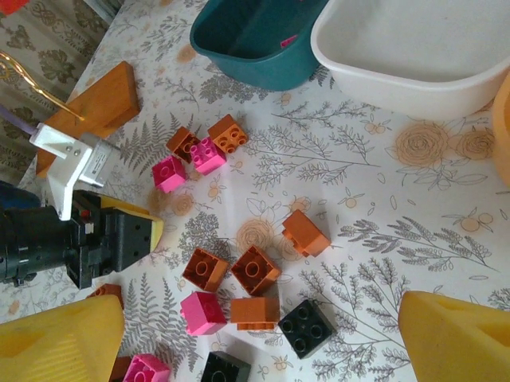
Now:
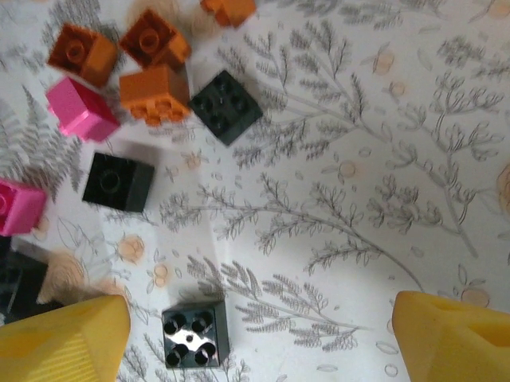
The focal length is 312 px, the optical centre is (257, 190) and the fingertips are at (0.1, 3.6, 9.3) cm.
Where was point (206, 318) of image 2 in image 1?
out of view
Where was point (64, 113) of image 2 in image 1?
[191, 320]
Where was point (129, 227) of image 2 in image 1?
out of view
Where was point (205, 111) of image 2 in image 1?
[292, 332]
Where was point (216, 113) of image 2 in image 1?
[300, 336]
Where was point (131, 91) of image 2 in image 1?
[239, 314]
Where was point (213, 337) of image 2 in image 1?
out of view
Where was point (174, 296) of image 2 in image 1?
out of view
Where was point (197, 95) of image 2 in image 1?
[285, 318]
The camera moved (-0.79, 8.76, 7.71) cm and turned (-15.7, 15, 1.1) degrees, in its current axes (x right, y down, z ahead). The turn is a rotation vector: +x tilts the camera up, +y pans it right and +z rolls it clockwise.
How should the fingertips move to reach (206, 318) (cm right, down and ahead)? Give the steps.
Same point in image 1: out of view, so can't triangulate
Depth by eye: about 16.7 cm
Right of the camera = (x - centre x) * depth / focal length = (206 - 257) * 16.7 / 312 = -2.7 cm
Down from the camera = (y - centre y) * depth / focal length = (318 - 190) * 16.7 / 312 = 6.9 cm
From the fingertips = (right, down, depth) - fingertips = (-2.7, 6.9, 16.7) - (0.1, 3.6, 9.3) = (-2.8, 3.3, 7.4) cm
Between the fingers? no
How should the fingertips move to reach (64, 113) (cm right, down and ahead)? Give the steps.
Same point in image 1: (191, 320)
Lens distortion: small
With the camera's turn undone = (191, 320) rotated by (15.7, -15, -1.1) degrees = (109, 237)
Shift in y = 237 - 113 = 124 px
Pixels from centre = 237 - 190 = 47 px
Depth = (focal length * move down - pixels from centre * move ahead) / shift = (312 * 8.76 - 47 * 7.71) / 124 = (2733.12 - 362.37) / 124 = 2370.75 / 124 = 19.1 cm
Right of the camera: about -12.0 cm
Down from the camera: about -4.8 cm
From the fingertips = (right, down, depth) - fingertips = (-12.0, -4.8, 19.1) - (0.1, 3.6, 9.3) = (-12.1, -8.4, 9.8) cm
Between the fingers? no
